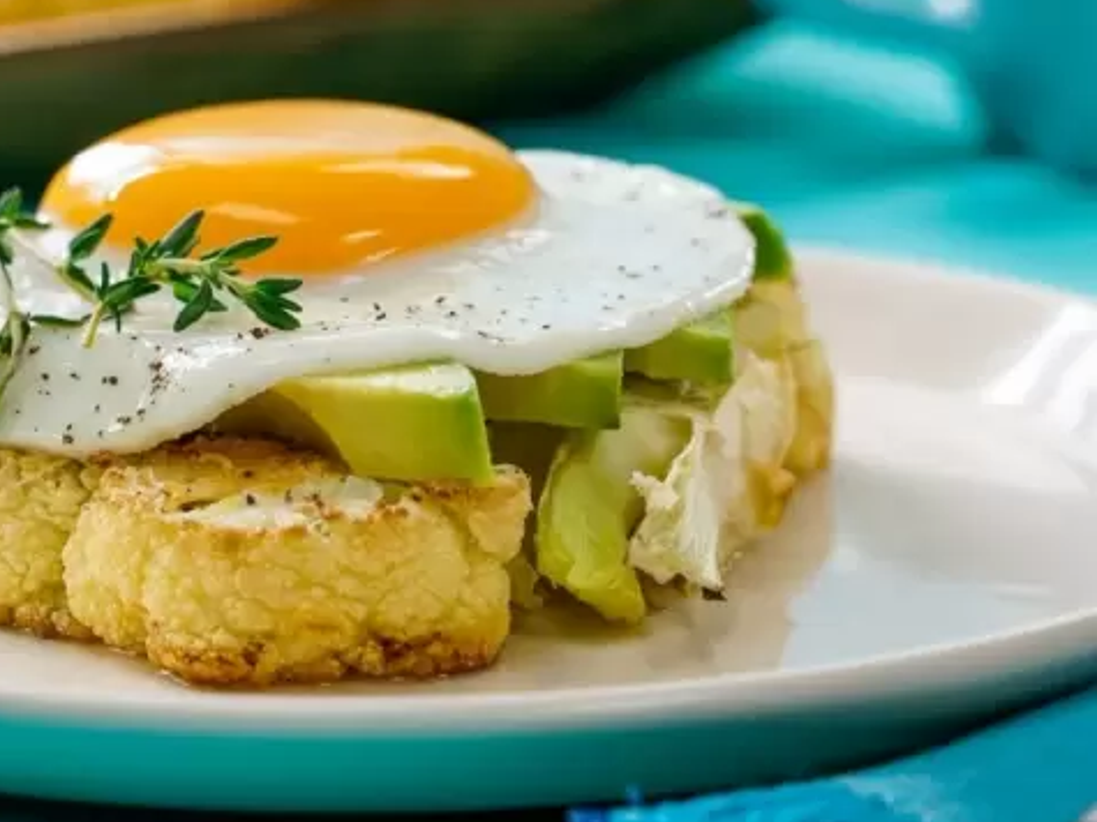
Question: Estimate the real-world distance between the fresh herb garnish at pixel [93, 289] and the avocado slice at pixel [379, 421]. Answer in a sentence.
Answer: Going straight from the fresh herb garnish at pixel [93, 289] to the avocado slice at pixel [379, 421] covers 4.2 cm.

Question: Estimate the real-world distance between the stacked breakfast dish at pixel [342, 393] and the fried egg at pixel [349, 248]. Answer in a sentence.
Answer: Going straight from the stacked breakfast dish at pixel [342, 393] to the fried egg at pixel [349, 248] covers 3.8 cm.

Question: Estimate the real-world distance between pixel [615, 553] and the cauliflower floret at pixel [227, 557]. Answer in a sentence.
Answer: Going straight from pixel [615, 553] to the cauliflower floret at pixel [227, 557] covers 4.4 cm.

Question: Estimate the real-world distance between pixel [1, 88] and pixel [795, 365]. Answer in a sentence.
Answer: Going straight from pixel [1, 88] to pixel [795, 365] covers 17.2 cm.

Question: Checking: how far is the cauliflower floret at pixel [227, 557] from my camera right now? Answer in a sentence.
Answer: The distance between the lens and the cauliflower floret at pixel [227, 557] is 52.3 cm.

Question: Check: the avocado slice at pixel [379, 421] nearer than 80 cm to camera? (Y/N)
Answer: Y

